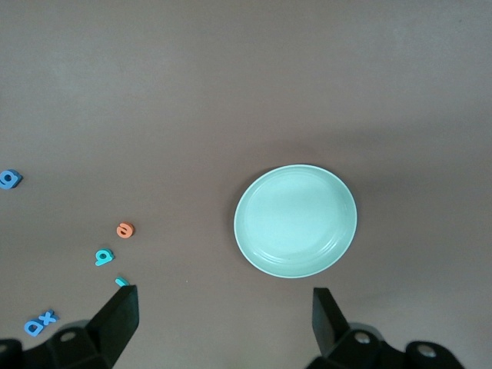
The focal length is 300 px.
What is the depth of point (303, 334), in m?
0.573
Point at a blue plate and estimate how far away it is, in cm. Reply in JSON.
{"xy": [296, 215], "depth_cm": 49.5}
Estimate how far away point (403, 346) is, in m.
0.589
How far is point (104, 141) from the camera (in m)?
0.453
